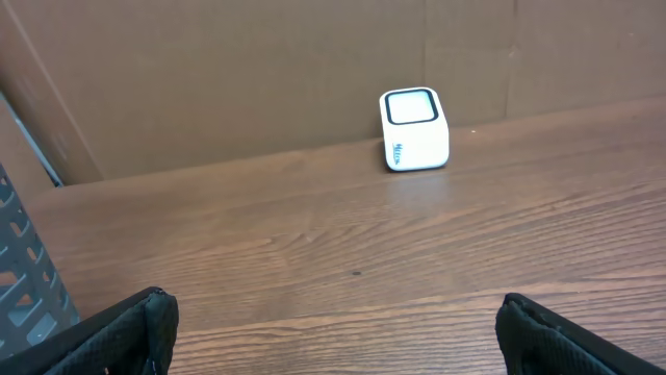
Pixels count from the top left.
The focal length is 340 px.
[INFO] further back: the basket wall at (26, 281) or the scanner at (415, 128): the scanner
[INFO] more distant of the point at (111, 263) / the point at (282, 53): the point at (282, 53)
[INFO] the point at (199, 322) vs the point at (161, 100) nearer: the point at (199, 322)
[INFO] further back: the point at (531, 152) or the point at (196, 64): the point at (196, 64)
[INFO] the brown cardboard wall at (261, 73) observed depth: 58.3cm
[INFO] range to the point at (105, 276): 39.3cm
